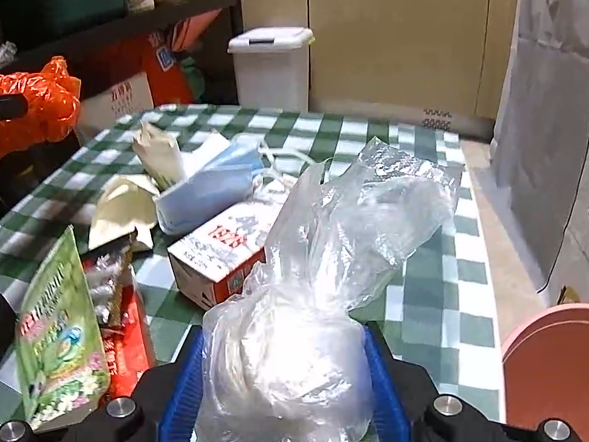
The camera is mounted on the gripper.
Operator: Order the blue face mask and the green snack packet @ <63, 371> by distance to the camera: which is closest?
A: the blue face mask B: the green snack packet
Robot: B
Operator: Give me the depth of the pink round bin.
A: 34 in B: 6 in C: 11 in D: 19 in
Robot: C
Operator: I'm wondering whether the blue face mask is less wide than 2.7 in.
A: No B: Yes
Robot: B
